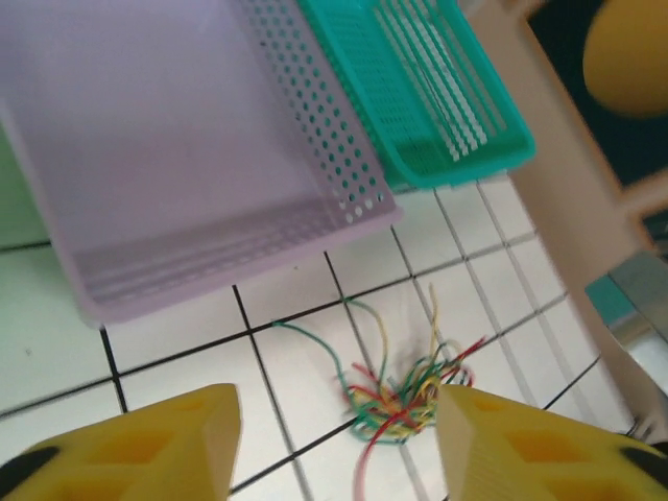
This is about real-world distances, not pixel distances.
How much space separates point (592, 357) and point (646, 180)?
0.259 metres

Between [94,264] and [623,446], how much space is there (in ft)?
1.003

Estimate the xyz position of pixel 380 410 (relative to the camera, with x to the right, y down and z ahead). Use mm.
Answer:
(41, 134, 349)

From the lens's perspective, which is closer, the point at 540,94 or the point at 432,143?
the point at 432,143

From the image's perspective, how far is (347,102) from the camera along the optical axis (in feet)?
1.197

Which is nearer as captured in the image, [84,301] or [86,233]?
[84,301]

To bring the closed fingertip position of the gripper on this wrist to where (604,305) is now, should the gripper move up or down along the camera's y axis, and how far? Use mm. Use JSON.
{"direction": "up", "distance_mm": 18}

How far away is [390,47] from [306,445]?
517 millimetres

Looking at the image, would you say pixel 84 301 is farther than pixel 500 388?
No

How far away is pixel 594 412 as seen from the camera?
54.3 centimetres

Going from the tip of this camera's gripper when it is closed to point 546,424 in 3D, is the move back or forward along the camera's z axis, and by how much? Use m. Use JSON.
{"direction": "back", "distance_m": 0.022}

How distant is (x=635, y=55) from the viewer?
549 mm

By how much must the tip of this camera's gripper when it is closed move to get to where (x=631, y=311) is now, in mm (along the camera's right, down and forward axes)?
(83, -18, 21)

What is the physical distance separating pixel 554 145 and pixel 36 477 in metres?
0.730

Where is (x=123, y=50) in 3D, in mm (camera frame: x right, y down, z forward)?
(-182, -177, 358)

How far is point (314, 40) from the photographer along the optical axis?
0.372m

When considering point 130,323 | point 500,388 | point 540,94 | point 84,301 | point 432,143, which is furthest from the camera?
point 540,94

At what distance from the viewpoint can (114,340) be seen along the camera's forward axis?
0.277m

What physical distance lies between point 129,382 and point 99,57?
0.876 ft

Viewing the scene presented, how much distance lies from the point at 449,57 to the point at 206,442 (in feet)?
1.862

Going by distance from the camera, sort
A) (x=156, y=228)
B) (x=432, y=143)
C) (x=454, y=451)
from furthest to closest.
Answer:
(x=432, y=143)
(x=156, y=228)
(x=454, y=451)

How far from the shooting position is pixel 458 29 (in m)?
0.517

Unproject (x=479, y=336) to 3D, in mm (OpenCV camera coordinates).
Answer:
(170, 97, 476)

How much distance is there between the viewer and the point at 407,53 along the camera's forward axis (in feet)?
1.852

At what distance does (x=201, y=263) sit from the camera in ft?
1.072

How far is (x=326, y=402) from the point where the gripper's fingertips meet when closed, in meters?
0.266

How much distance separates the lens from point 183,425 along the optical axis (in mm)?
72
